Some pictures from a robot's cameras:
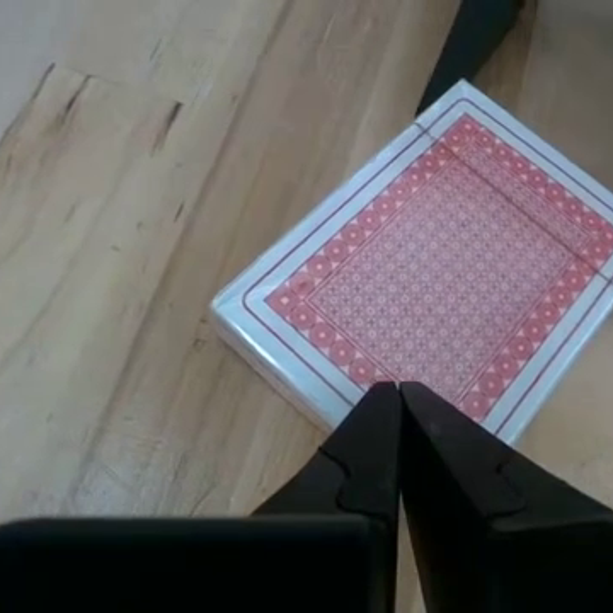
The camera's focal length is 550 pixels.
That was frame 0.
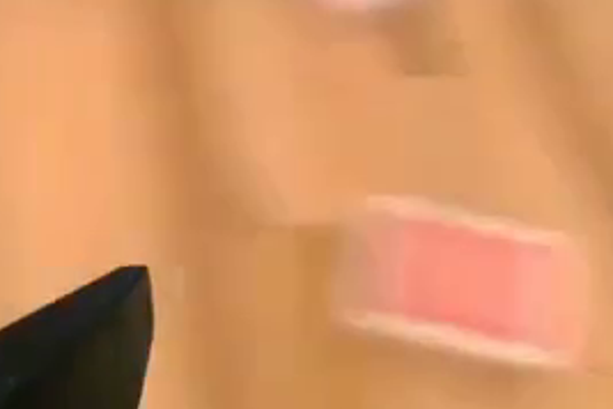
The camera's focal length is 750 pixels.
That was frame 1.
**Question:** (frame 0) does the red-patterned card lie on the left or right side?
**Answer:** right

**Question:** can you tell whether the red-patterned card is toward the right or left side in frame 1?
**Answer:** right

